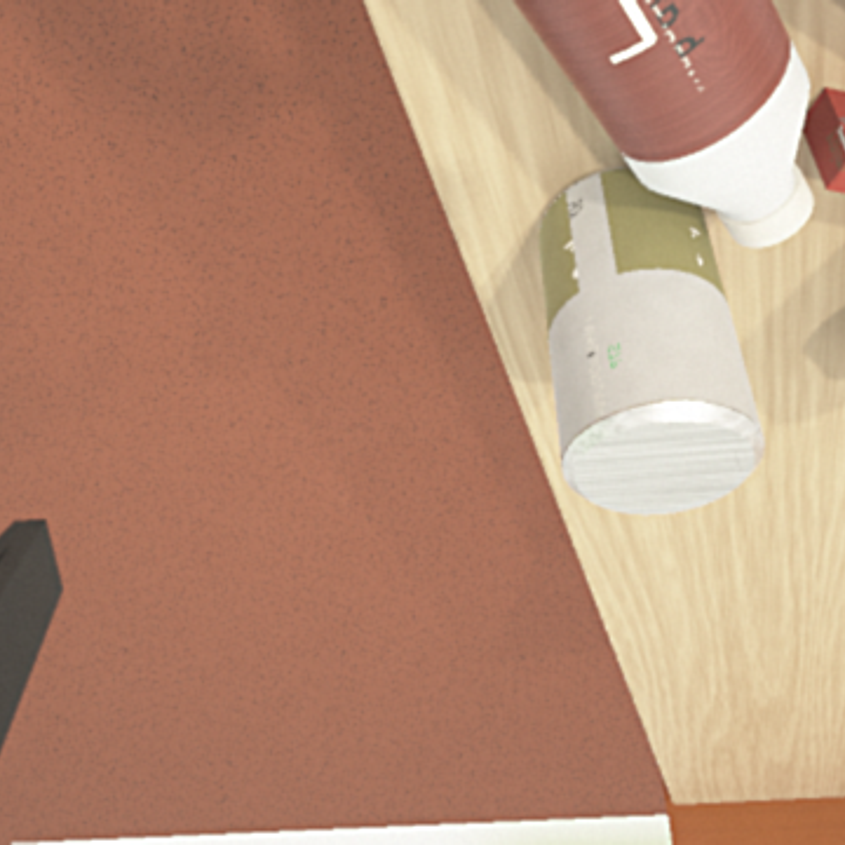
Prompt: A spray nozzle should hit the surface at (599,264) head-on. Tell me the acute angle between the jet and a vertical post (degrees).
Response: 90

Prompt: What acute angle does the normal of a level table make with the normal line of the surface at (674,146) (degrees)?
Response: 19

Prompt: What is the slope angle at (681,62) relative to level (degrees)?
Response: 8

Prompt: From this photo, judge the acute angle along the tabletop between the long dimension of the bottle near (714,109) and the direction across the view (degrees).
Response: 53

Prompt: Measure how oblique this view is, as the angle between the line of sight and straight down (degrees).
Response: 54

